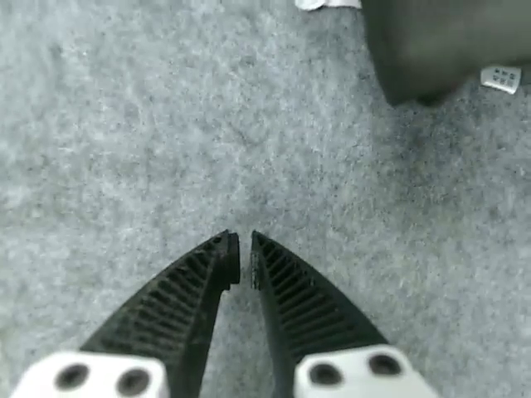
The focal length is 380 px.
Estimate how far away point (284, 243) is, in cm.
14.0
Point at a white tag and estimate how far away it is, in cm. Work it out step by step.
Pixel: (502, 80)
Opposite edges: (479, 78), (520, 81)
Size in pixels = √((520 - 479)² + (81 - 78)²) = 41 px
Physical size ≈ 1.6 cm
Distance from the camera = focal length × physical size / size in pixels = 380 × 1.6 / 41 = 14.8 cm
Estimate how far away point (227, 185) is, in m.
0.137
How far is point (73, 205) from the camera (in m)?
0.129
